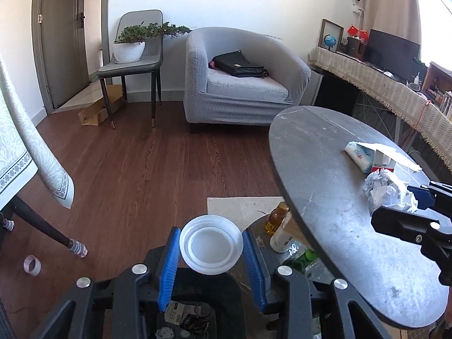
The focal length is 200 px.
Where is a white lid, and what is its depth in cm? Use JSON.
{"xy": [211, 248], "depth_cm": 12.1}
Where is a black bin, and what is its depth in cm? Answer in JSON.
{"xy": [193, 332], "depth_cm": 43.7}
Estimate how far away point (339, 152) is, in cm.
24.8
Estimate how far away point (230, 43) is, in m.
1.145
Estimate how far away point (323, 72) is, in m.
1.204
